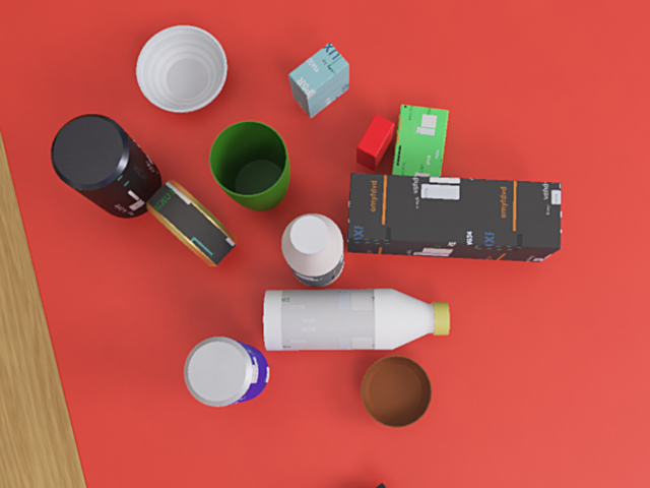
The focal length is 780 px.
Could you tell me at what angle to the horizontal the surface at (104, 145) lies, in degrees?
0°
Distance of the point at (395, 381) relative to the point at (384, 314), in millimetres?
78 mm
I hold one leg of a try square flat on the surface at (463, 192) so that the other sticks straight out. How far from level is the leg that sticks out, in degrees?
90°
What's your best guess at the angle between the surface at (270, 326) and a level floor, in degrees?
17°
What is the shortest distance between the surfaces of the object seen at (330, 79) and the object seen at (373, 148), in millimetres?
49 mm
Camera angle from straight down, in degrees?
10°
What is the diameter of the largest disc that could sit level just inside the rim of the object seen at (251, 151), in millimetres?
64 mm
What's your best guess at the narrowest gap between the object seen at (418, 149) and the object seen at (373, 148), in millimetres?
4 mm
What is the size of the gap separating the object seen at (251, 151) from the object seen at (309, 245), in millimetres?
32 mm
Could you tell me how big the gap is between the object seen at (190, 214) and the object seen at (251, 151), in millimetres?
22 mm
